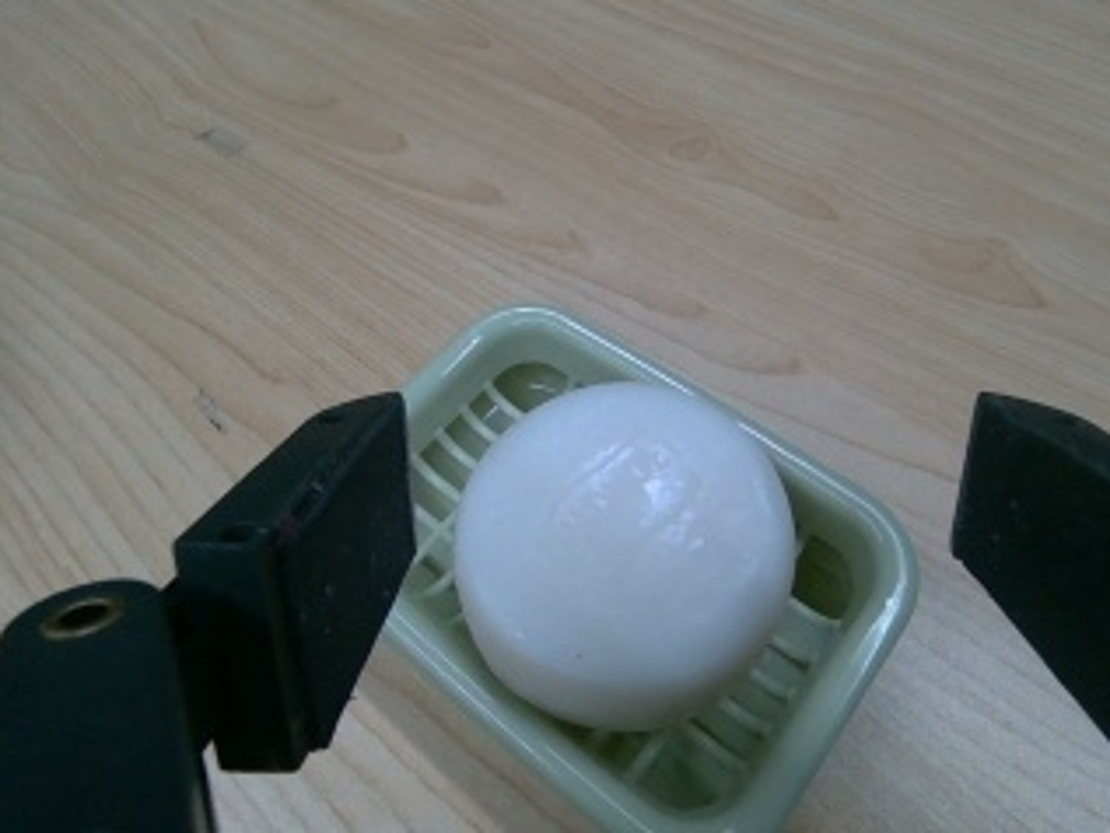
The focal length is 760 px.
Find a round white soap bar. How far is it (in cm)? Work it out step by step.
Position in the image: (628, 547)
Opposite edges: (500, 679), (743, 436)
Span in the image = √((743 - 500)² + (679 - 436)²) = 344 px
Physical span ≈ 6.3 cm
Distance from the camera = focal length × physical span / span in the image = 760 × 6.3 / 344 = 13.9 cm
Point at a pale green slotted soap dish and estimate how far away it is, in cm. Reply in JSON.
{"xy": [852, 649], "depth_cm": 14.4}
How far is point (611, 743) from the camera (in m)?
0.15
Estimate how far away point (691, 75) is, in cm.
28.9
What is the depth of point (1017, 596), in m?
0.09
